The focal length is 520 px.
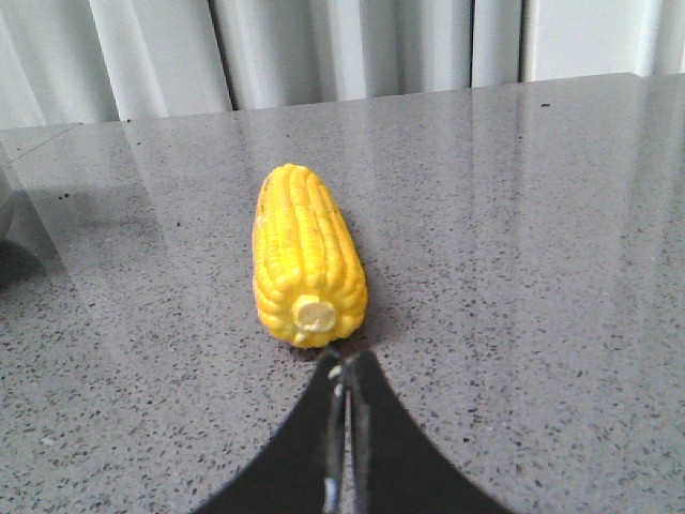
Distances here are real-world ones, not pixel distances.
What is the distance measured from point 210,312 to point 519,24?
1.728 feet

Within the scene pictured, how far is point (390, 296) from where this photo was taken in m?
0.272

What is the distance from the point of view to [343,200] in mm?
385

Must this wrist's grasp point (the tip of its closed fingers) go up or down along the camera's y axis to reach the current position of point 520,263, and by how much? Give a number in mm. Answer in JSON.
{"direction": "up", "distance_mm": 22}

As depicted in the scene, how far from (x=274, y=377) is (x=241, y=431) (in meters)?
0.029

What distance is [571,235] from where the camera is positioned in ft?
1.001

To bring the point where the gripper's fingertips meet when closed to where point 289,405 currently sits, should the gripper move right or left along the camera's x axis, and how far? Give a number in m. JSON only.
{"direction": "left", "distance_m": 0.024}

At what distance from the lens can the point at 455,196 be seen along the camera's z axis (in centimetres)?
37.1

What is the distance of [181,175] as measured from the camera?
18.72 inches

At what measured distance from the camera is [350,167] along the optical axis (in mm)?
447

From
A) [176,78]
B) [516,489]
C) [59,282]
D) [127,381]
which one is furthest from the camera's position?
[176,78]

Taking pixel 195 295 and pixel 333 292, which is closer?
pixel 333 292

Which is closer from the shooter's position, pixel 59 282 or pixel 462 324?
pixel 462 324

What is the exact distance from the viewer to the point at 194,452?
197 mm

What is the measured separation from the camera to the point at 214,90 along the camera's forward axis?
0.664 m

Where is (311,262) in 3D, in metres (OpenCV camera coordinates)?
(-0.015, 0.007, 0.219)

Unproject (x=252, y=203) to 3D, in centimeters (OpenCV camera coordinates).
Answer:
(-7.2, -3.2, 40.0)

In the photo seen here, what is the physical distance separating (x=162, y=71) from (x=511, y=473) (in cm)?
62.1

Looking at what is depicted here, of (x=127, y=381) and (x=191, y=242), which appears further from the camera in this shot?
(x=191, y=242)

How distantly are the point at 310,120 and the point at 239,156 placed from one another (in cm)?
12.1

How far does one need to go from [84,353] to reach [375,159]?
28.1 centimetres

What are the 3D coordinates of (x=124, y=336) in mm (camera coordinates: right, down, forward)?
(-112, 46, 266)

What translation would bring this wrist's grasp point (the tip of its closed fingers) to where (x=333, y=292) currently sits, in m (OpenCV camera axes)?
(-0.006, -0.012, 0.100)

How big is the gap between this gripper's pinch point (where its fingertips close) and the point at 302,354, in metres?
0.124

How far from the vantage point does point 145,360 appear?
0.814ft

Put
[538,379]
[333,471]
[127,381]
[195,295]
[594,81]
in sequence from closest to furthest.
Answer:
[333,471] < [538,379] < [127,381] < [195,295] < [594,81]

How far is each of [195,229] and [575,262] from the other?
9.70 inches
